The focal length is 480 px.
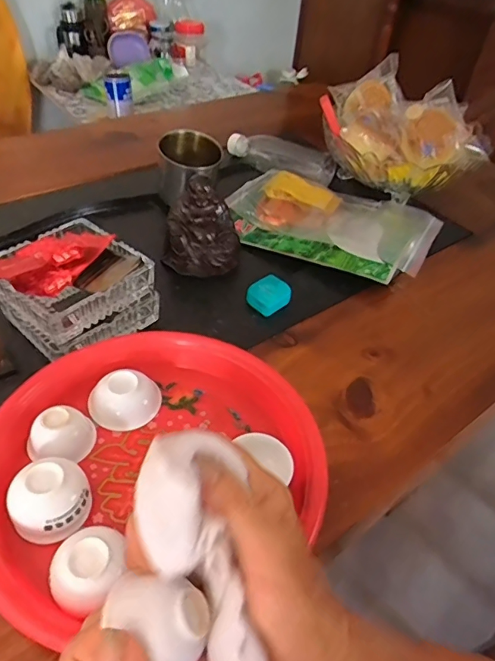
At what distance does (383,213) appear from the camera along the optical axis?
2.185 feet

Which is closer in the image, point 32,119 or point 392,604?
point 392,604

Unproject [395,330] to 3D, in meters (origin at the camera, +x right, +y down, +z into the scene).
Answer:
(0.163, 0.000, 0.526)

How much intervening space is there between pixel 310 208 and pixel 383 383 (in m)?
0.311

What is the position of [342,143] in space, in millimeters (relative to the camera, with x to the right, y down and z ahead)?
(127, -249, 634)

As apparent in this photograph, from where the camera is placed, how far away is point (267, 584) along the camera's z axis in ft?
0.691

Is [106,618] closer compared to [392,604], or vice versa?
[106,618]

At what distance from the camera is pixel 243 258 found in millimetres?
602

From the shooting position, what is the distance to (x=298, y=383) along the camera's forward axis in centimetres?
45.7

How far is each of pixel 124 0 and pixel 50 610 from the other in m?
1.725

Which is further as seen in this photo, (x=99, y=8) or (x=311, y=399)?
(x=99, y=8)

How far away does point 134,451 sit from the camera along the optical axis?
0.388m

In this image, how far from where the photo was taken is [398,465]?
39.9 centimetres

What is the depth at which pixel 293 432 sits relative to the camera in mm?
394

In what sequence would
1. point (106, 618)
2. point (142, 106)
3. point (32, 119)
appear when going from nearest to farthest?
point (106, 618) → point (142, 106) → point (32, 119)

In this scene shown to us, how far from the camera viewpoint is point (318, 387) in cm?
45.4

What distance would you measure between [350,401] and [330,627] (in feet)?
0.787

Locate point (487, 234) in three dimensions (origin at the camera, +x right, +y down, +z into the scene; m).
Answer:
(0.389, -0.156, 0.772)

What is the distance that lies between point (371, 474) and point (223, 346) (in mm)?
170

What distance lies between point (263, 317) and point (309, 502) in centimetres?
22.5

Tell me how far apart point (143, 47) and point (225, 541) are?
5.304 ft

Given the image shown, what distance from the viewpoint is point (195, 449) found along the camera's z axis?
0.728 ft

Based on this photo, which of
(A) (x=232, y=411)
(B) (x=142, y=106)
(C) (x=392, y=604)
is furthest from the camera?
(B) (x=142, y=106)
